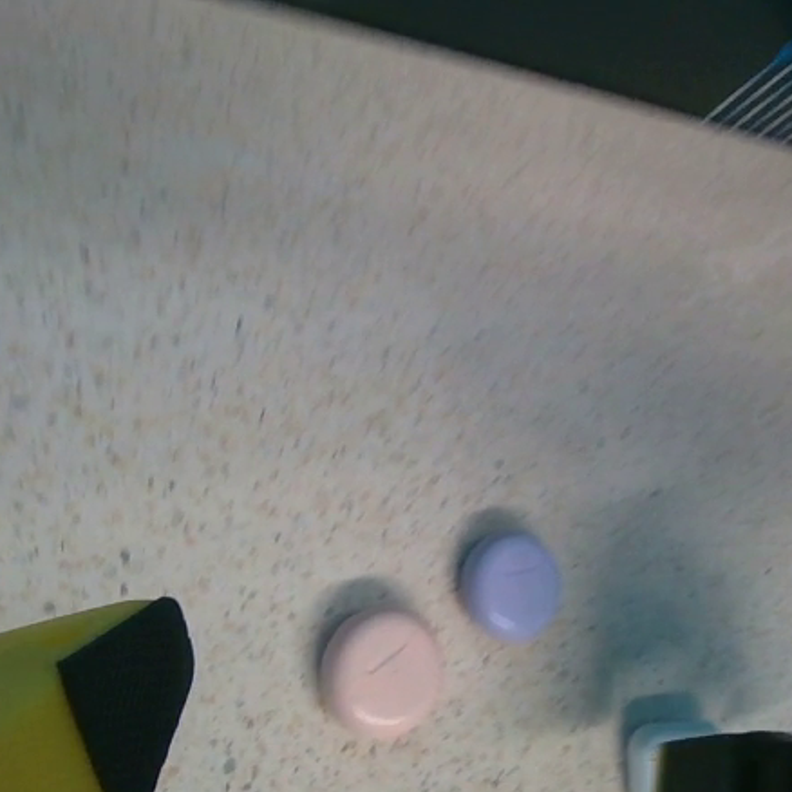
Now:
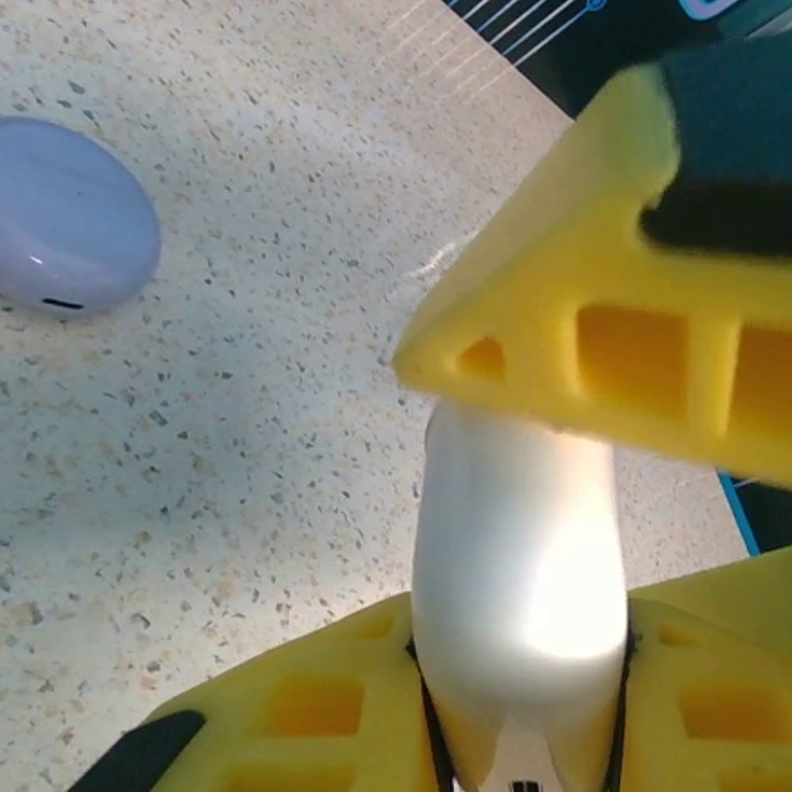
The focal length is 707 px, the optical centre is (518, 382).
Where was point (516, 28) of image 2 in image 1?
[784, 119]
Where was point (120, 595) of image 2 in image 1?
[561, 782]
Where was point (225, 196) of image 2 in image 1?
[578, 488]
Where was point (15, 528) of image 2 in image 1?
[518, 759]
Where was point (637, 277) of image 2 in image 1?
out of view
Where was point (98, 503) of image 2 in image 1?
[546, 734]
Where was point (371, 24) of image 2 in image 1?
[656, 223]
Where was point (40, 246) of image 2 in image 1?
[514, 622]
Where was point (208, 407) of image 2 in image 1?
[586, 654]
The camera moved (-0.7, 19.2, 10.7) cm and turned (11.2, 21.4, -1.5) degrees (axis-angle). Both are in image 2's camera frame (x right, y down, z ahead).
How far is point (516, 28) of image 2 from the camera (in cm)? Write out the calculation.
Match in image 1: (784, 119)
Lens distortion: small
Without the rotation = (784, 119) rotated by (-11.2, -21.4, 1.5) degrees = (506, 283)
Parallax in y = 283 − 28 = 255 px
Pixels from centre = 283 − 382 = -99 px
Depth = (focal length × move down − pixels from centre × move ahead) ÷ parallax = (707 × 19.2 − (-99) × 10.7) ÷ 255 = (13574.4 − (-1059.3)) ÷ 255 = 14633.7 ÷ 255 = 57.4 cm
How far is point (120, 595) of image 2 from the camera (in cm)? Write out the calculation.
Match in image 1: (561, 782)
Lens distortion: small
Without the rotation = (561, 782) rotated by (-11.2, -21.4, 1.5) degrees = (259, 1020)
Parallax in y = 1020 − 595 = 425 px
Pixels from centre = 1020 − 382 = 638 px
Depth = (focal length × move down − pixels from centre × move ahead) ÷ parallax = (707 × 19.2 − 638 × 10.7) ÷ 425 = (13574.4 − 6826.6) ÷ 425 = 6747.8 ÷ 425 = 15.9 cm
